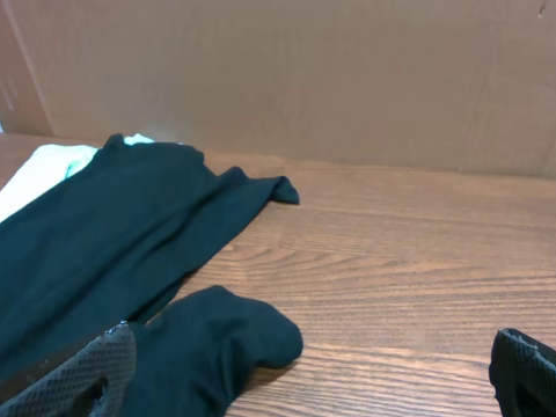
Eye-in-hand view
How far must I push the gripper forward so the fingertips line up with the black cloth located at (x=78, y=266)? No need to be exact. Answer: 187 mm.
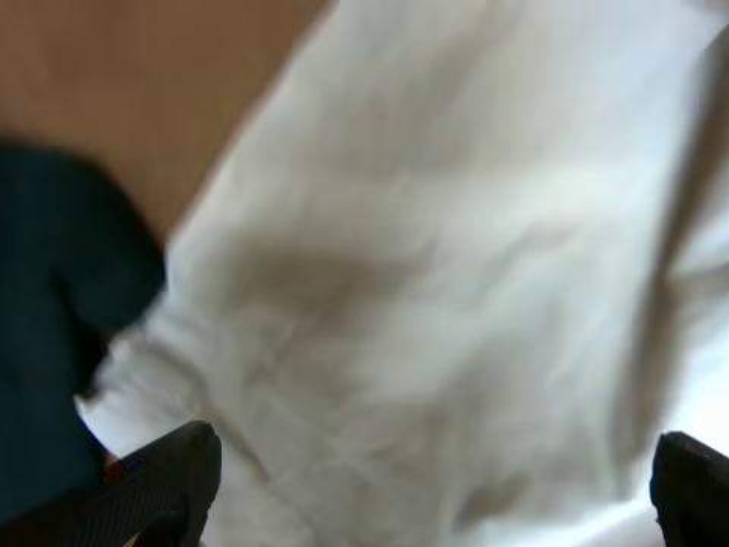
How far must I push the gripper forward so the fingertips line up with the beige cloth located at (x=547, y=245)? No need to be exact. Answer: 103 mm.
